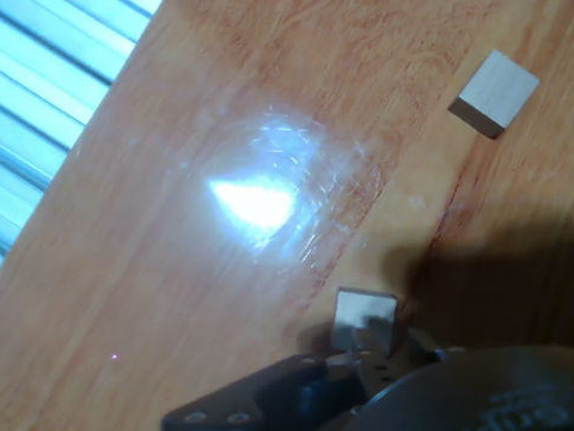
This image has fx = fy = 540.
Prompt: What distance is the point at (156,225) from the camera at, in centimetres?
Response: 31.6 cm

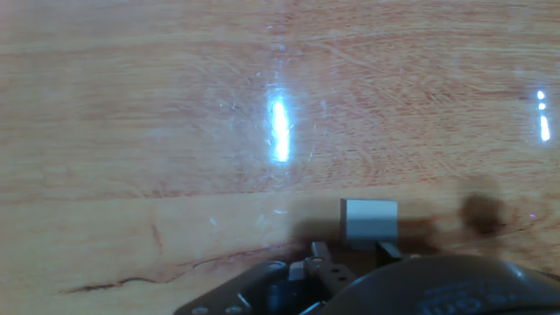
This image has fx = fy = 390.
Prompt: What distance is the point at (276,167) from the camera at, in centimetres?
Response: 26.7 cm

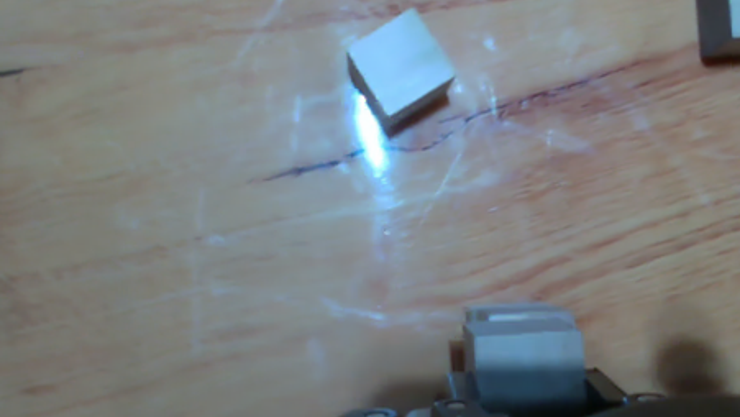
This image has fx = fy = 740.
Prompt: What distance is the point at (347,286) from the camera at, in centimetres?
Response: 30.0 cm

